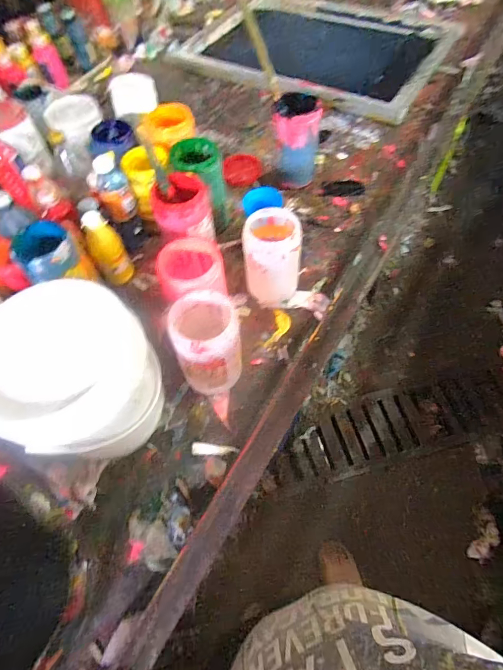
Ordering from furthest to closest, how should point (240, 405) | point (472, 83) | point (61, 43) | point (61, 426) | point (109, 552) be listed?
point (61, 43), point (472, 83), point (240, 405), point (109, 552), point (61, 426)

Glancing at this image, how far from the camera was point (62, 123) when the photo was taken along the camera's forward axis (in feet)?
2.72

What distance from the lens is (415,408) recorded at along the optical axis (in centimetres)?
159.6

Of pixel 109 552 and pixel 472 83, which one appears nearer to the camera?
pixel 109 552

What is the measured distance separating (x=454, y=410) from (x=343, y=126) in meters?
1.19

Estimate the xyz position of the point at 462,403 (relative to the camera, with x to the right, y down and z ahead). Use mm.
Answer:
(870, 283, 1553)

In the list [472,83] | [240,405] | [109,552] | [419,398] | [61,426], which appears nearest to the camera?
[61,426]

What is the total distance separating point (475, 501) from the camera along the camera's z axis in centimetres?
139.2

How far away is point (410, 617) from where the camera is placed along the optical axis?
14.45 inches

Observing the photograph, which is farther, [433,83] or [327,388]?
[327,388]

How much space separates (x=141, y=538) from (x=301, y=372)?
34.1cm

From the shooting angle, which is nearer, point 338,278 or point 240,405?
point 240,405

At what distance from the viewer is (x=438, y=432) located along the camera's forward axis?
1.56 m

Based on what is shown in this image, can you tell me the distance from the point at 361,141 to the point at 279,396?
2.333 feet

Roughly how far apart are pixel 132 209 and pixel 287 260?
0.33m

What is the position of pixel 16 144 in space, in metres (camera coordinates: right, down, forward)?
(-0.503, -0.408, 0.806)

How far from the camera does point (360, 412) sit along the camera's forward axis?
5.079 ft

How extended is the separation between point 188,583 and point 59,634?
0.18 meters

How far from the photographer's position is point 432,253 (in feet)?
6.17

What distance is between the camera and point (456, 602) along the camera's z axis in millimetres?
1288

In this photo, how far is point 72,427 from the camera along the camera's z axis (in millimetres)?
439

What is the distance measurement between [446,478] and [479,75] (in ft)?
4.45

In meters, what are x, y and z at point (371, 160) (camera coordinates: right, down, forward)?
(0.287, -0.419, 0.906)
